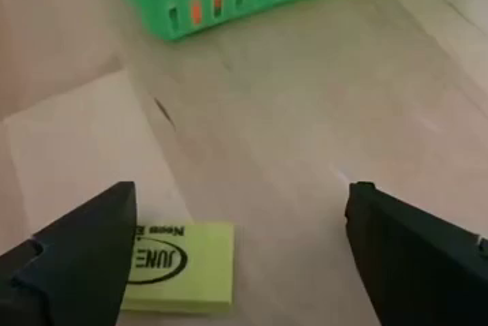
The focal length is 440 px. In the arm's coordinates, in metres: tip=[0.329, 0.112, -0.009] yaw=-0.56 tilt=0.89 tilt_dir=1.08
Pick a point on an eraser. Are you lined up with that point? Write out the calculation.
Eraser: at (177, 266)
Going straight down, the gripper lands at: (249, 211)
Error right in the image ≈ -0.017 m
Error up in the image ≈ -0.016 m
Image right, in the arm's axes = (cos(yaw), sin(yaw)) = (cos(-0.56), sin(-0.56)) = (0.847, -0.531)
Image up, in the arm's axes = (-sin(yaw), cos(yaw)) = (0.531, 0.847)
Move = error right × image right + error up × image up = -0.017 × (0.847, -0.531) + (-0.016) × (0.531, 0.847) = (-0.023, -0.005) m
Goal = tip + move = (0.329, 0.112) + (-0.023, -0.005) = (0.306, 0.107) m
Length of the move = √((-0.023)² + (-0.005)²) = 0.024 m
Lined up (within 0.02 m)? 0.024 ≥ 0.02, so no
